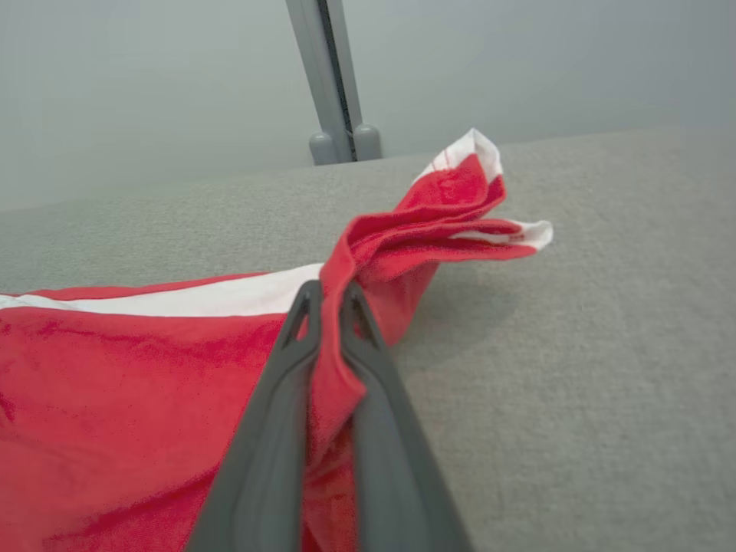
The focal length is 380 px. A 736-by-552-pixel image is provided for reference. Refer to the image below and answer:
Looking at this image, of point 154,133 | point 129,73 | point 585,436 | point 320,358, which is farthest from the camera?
point 154,133

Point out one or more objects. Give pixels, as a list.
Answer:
- pinched cloth [451, 208]

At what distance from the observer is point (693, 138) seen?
0.856 ft

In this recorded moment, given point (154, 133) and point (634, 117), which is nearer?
point (634, 117)

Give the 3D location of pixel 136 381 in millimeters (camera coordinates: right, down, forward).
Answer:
(-107, 49, 164)

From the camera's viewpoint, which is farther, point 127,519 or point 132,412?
point 132,412

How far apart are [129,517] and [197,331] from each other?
0.077 m

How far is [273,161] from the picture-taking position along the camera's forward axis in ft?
2.026

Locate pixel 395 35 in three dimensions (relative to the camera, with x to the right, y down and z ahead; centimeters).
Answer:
(3.6, -30.7, 47.5)

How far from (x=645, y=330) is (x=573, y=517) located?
87 millimetres

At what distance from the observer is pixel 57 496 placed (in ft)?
0.427

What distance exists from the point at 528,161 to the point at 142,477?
0.285 meters

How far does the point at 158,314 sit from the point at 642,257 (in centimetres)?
24.7

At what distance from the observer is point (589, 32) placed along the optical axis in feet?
1.490

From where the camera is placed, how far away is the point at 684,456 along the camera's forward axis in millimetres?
138

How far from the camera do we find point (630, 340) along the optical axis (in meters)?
0.169

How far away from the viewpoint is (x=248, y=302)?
0.609 feet

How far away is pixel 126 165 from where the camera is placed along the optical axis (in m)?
0.643
